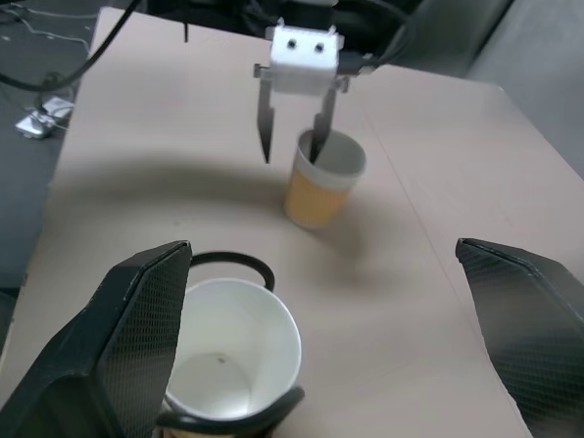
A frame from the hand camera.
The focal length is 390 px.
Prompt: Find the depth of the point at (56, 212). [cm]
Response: 32.5

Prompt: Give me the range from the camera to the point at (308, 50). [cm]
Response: 26.8

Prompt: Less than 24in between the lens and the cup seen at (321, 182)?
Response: Yes

